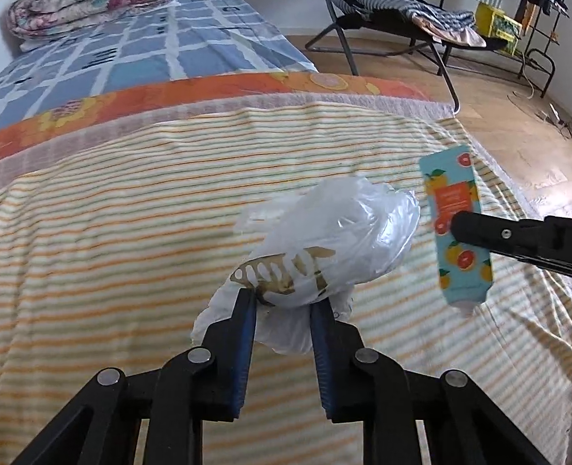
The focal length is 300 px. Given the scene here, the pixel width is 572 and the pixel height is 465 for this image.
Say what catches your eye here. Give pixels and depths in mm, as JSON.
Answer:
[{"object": "blue checked cover", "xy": [125, 48], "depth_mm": 544}, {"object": "crumpled white plastic bag", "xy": [327, 237], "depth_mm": 115}, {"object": "striped blanket", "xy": [110, 256], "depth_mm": 189}]

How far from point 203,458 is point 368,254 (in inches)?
5.45

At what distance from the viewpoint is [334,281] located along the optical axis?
0.364 feet

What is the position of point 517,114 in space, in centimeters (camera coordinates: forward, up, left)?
(126.0, 67.7, -136.7)

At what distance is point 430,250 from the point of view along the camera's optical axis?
0.23 m

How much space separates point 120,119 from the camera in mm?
278

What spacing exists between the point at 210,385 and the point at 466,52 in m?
2.52

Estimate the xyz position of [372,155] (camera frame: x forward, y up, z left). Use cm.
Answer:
(28.6, 7.8, -8.8)

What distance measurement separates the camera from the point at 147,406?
0.06 meters

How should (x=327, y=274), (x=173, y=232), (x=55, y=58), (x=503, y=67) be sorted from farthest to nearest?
(x=503, y=67) > (x=55, y=58) > (x=173, y=232) > (x=327, y=274)

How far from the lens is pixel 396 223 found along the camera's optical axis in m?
0.12

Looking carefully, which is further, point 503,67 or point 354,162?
point 503,67

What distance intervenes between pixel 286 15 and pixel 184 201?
1638 millimetres

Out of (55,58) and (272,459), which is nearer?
(272,459)

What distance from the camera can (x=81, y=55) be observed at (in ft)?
1.77

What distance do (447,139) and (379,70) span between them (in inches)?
46.30

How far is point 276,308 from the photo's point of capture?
0.392 feet

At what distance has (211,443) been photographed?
130 mm
